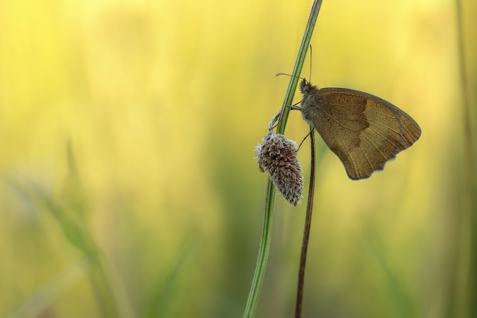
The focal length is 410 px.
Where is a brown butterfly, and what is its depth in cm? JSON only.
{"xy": [357, 127], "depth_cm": 9.5}
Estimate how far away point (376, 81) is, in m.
0.116
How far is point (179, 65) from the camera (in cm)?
11.5
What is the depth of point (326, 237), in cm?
11.7
